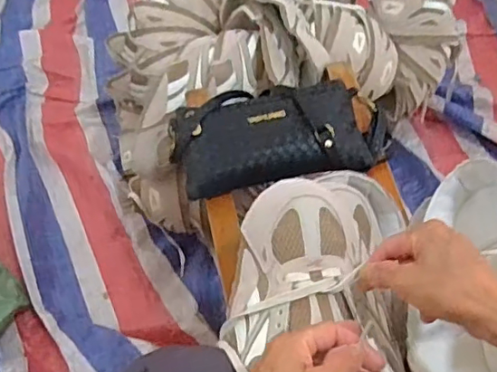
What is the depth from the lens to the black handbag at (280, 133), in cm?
62.6
